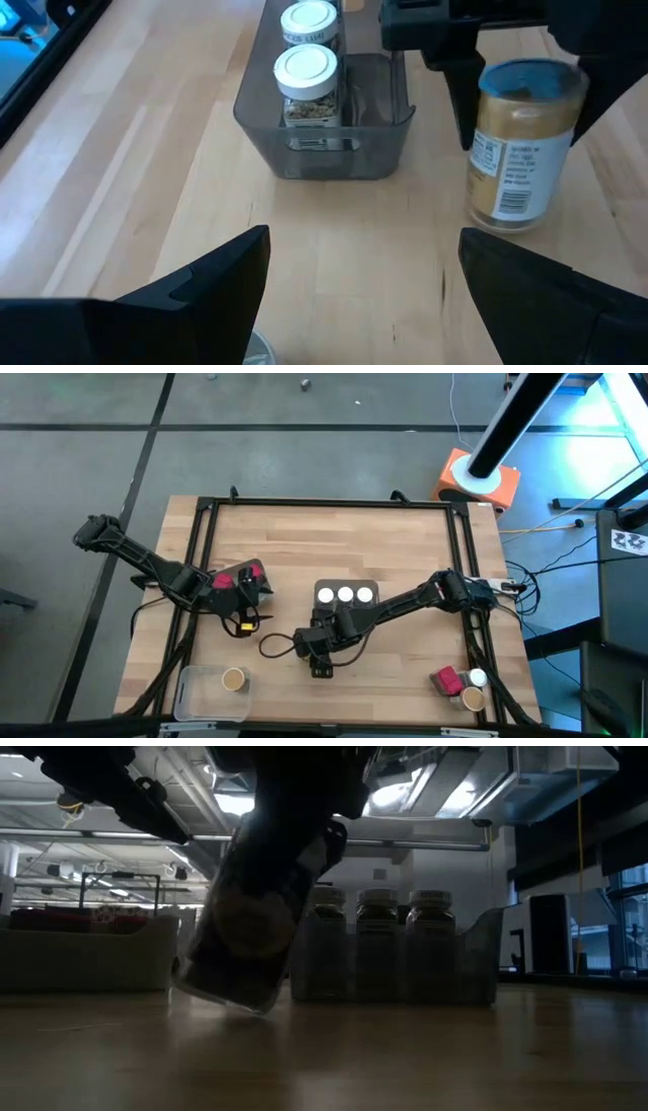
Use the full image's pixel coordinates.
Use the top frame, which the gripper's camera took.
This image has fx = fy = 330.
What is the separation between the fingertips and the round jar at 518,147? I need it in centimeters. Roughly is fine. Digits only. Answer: 14
